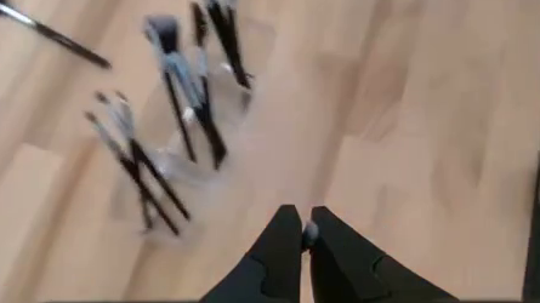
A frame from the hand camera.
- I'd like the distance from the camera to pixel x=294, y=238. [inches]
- roughly 3.3 in
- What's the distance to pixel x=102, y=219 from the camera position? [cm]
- roughly 33.5 cm
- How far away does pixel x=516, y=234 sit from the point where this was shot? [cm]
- roughly 36.8 cm
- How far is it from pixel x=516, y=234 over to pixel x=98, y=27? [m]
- roughly 0.447 m
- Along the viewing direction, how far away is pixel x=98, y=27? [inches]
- roughly 15.1 in
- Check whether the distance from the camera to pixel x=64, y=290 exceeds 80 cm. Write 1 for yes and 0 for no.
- 0
